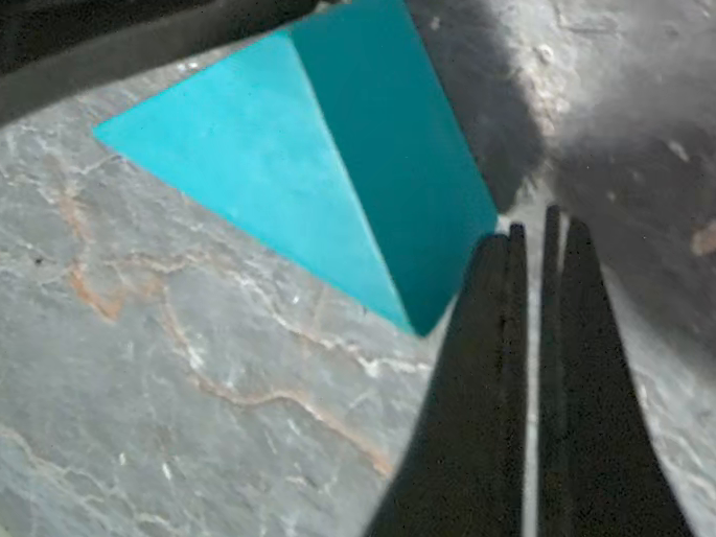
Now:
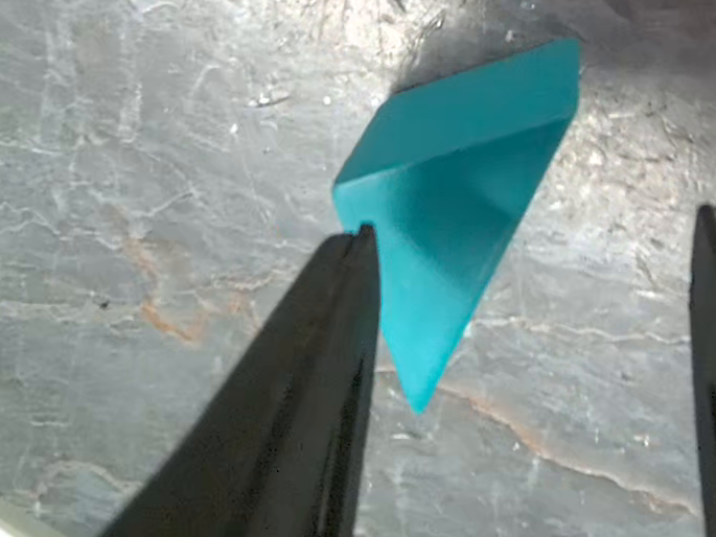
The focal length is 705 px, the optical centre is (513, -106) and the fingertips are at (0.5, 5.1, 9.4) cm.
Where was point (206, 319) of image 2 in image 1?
[123, 296]
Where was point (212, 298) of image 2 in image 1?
[130, 274]
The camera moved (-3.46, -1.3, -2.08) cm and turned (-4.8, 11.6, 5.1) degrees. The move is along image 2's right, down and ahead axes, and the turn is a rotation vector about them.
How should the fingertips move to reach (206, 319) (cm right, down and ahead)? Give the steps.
In image 1: (123, 296)
Lens distortion: small
Without the rotation = (123, 296) rotated by (4.8, -11.6, -5.1) degrees = (-23, 312)
Shift in x = -23 − 206 = -229 px
Pixels from centre = -23 − 513 = -536 px
Depth = (focal length × move right − pixels from centre × move ahead) / shift = (705 × (-3.46) − (-536) × (-2.08)) / (-229) = (-2439.3 − 1114.88) / (-229) = -3554.18 / (-229) = 15.5 cm
Right of the camera ≈ -6.8 cm
Down from the camera ≈ 8.7 cm
From the fingertips = (right, down, depth) − fingertips = (-6.8, 8.7, 15.5) − (0.5, 5.1, 9.4) = (-7.3, 3.6, 6.1) cm
Between the fingers? no
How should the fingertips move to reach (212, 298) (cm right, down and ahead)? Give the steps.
In image 1: (130, 274)
Lens distortion: small
Without the rotation = (130, 274) rotated by (4.8, -11.6, -5.1) degrees = (-18, 288)
Shift in x = -18 − 212 = -230 px
Pixels from centre = -18 − 513 = -531 px
Depth = (focal length × move right − pixels from centre × move ahead) / shift = (705 × (-3.46) − (-531) × (-2.08)) / (-230) = (-2439.3 − 1104.48) / (-230) = -3543.78 / (-230) = 15.4 cm
Right of the camera ≈ -6.6 cm
Down from the camera ≈ 8.3 cm
From the fingertips = (right, down, depth) − fingertips = (-6.6, 8.3, 15.4) − (0.5, 5.1, 9.4) = (-7.1, 3.2, 6.0) cm
Between the fingers? no
